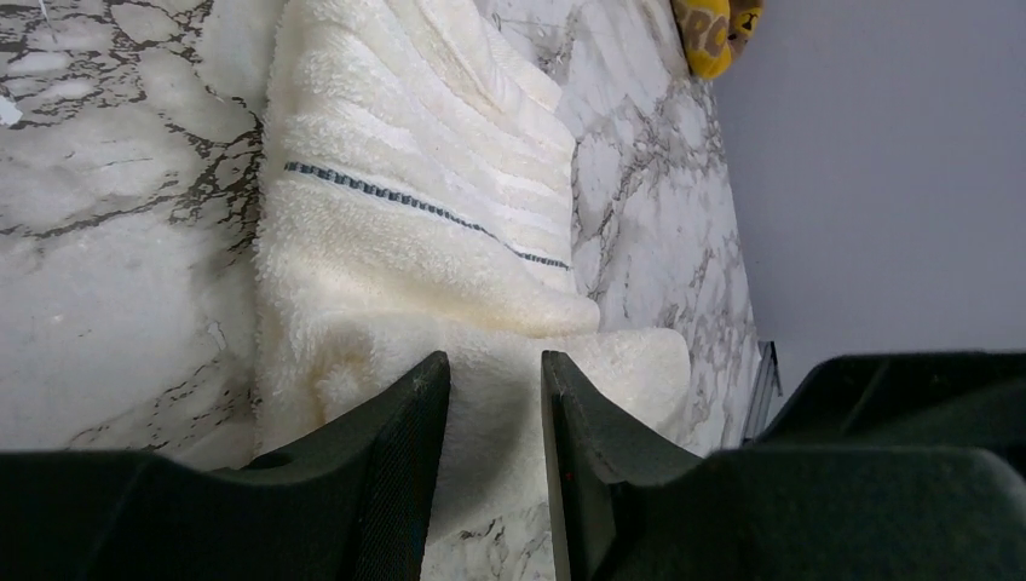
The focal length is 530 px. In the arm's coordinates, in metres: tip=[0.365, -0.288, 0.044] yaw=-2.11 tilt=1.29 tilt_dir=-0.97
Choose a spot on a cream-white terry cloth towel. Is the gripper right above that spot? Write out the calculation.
Cream-white terry cloth towel: pixel (415, 236)
Going straight down, the gripper lands at: (461, 363)
Offset right in the image ≈ -0.022 m
Offset up in the image ≈ 0.033 m
Image right, in the arm's axes = (cos(yaw), sin(yaw)) = (cos(-2.11), sin(-2.11)) = (-0.513, -0.858)
Image up, in the arm's axes = (-sin(yaw), cos(yaw)) = (0.858, -0.513)
Move = offset right · image right + offset up · image up = -0.022 · (-0.513, -0.858) + 0.033 · (0.858, -0.513) = (0.040, 0.002) m
Target = tip + move = (0.365, -0.288) + (0.040, 0.002) = (0.405, -0.286) m
Length of the move = √(0.040² + 0.002²) = 0.040 m
Lined up (within 0.02 m)? 0.040 ≥ 0.02, so no
